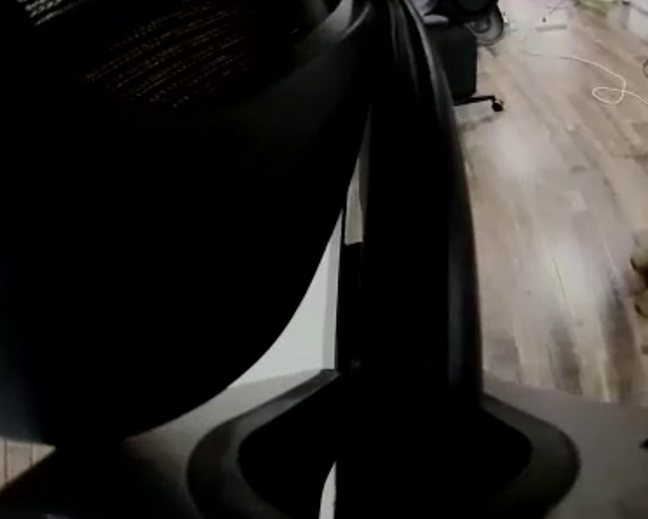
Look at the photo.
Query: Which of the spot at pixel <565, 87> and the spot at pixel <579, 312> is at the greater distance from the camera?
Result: spot at pixel <565, 87>
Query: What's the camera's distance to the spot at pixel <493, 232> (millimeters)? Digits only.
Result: 968
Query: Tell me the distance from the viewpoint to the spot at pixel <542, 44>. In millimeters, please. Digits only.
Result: 1075
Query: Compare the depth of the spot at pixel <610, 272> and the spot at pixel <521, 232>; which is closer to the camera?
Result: spot at pixel <610, 272>
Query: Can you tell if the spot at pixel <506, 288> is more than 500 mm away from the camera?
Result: Yes
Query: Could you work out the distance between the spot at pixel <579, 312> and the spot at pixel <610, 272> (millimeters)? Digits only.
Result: 201
